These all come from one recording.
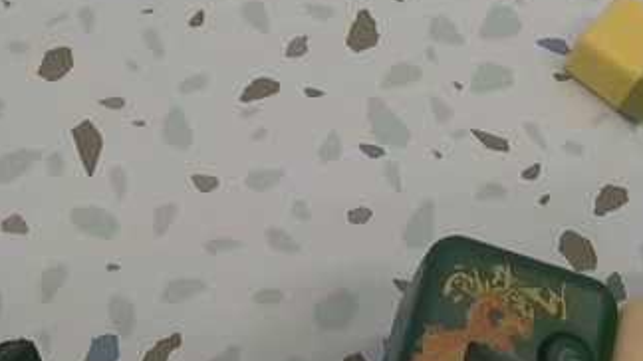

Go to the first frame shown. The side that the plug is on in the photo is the right.
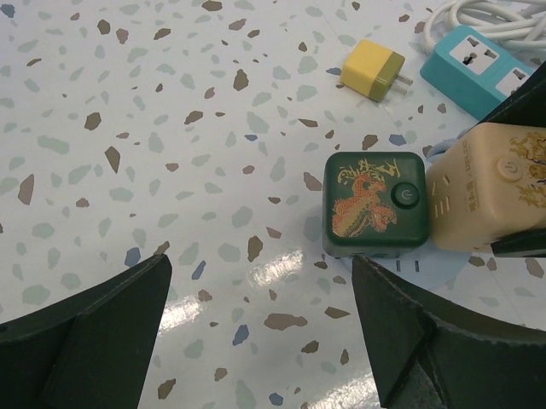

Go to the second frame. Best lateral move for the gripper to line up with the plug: right.
